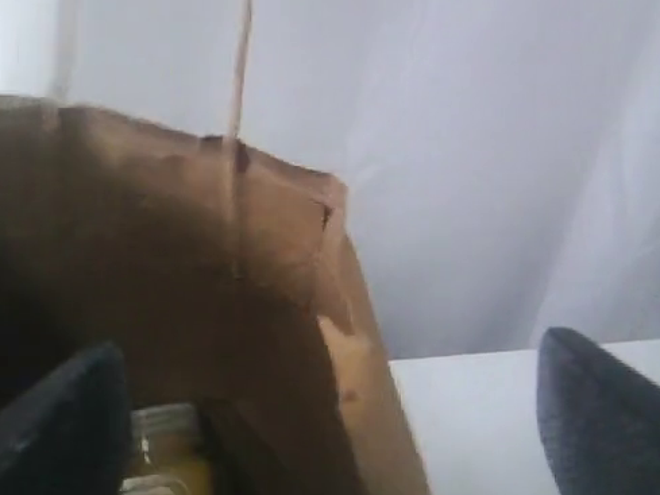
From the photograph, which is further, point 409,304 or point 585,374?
point 409,304

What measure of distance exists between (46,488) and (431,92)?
1.470 ft

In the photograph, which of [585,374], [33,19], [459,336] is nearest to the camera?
[585,374]

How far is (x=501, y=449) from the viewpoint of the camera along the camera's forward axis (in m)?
0.47

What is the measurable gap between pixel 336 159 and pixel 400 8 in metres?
0.12

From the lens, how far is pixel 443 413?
19.21 inches

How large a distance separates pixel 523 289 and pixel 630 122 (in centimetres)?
18.0

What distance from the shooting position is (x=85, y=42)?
16.50 inches

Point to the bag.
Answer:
[134, 239]

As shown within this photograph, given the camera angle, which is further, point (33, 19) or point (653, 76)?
point (653, 76)

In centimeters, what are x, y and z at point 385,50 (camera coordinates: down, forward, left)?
(-14.1, 47.0, -4.0)

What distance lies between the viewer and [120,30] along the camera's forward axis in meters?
0.42

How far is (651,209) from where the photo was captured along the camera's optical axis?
615mm

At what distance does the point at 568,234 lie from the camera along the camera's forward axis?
612 millimetres

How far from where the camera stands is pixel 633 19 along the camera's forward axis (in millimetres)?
498

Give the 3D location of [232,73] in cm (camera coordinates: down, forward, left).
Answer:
(-12.0, 45.3, 6.7)

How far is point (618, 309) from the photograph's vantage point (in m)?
0.68

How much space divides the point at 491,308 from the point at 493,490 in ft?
0.75
